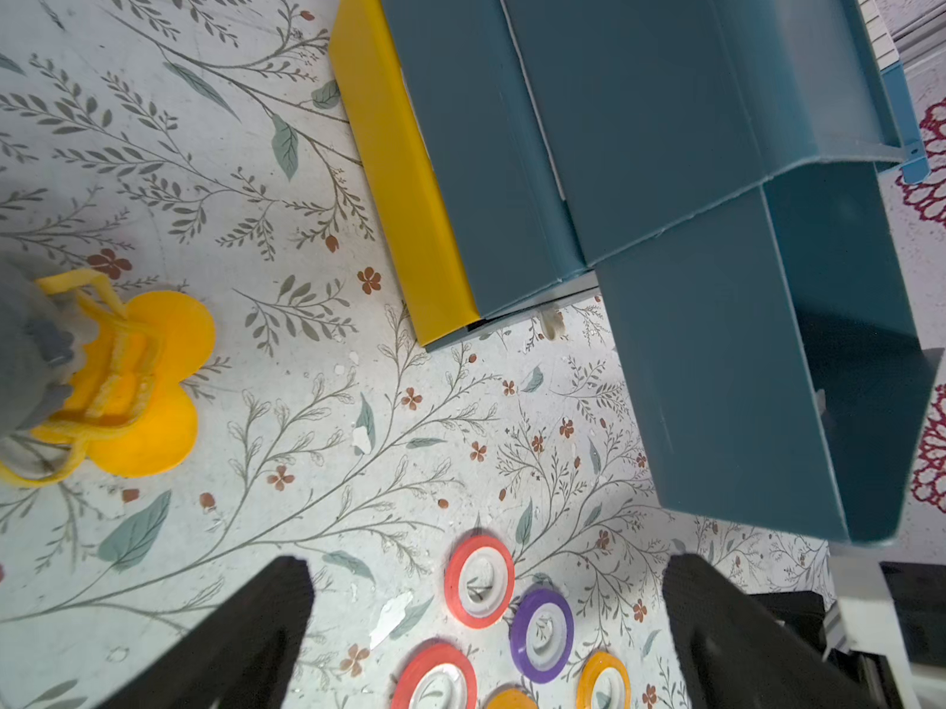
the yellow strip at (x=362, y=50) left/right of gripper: left
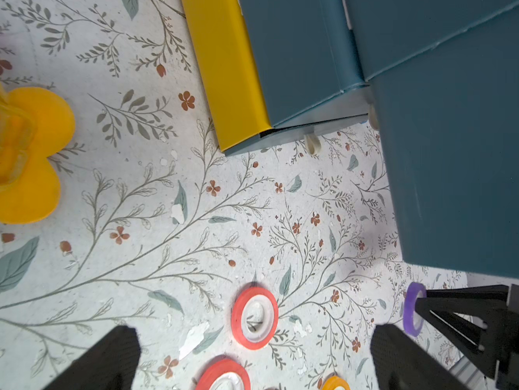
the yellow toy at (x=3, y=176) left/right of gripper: left
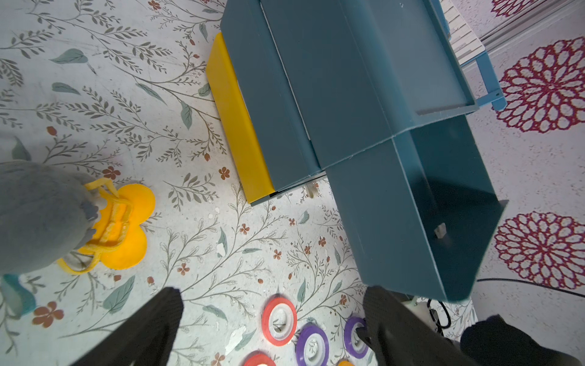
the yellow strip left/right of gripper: left
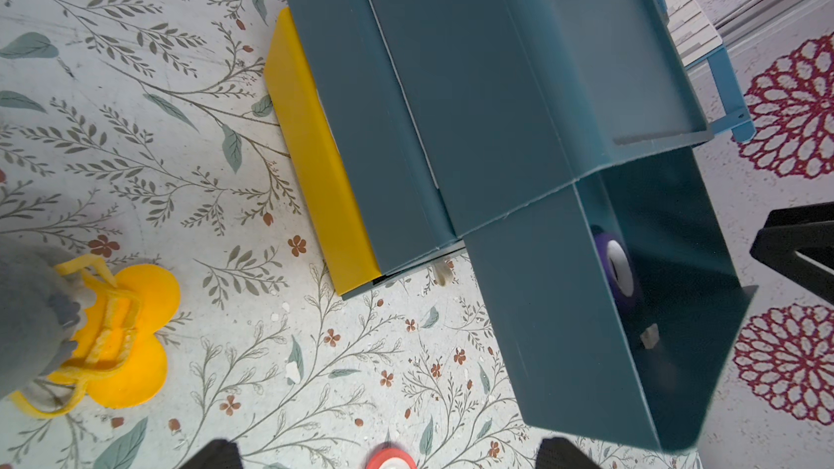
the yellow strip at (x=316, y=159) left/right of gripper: left
